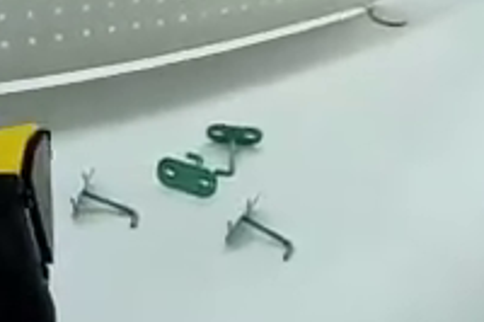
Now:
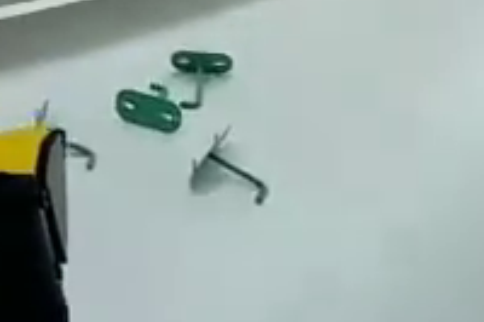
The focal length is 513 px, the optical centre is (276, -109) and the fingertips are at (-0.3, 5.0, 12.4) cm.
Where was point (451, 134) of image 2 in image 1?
[460, 201]
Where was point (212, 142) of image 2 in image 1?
[245, 206]
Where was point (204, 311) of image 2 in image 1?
out of view
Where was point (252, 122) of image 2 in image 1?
[281, 189]
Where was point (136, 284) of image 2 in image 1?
out of view
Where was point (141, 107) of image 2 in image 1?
[180, 174]
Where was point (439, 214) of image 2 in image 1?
[448, 272]
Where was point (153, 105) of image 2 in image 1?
[191, 172]
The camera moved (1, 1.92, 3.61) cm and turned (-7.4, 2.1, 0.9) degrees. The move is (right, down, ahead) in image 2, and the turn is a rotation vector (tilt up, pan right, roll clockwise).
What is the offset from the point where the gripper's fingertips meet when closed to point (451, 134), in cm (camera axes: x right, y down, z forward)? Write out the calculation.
In image 1: (460, 201)
Lens distortion: too large to triangulate
Estimated depth: about 31.7 cm
Right of the camera: about 12.3 cm
Down from the camera: about 17.1 cm
Offset = (right, down, depth) - fingertips = (12.3, 17.1, 31.7) - (-0.3, 5.0, 12.4) = (12.6, 12.1, 19.3) cm
Between the fingers? no
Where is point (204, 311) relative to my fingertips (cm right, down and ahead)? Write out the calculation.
In image 1: out of view, so can't triangulate
Estimated depth: about 17.8 cm
Right of the camera: about -3.4 cm
Down from the camera: about 19.6 cm
Offset = (right, down, depth) - fingertips = (-3.4, 19.6, 17.8) - (-0.3, 5.0, 12.4) = (-3.1, 14.6, 5.4) cm
Between the fingers? no
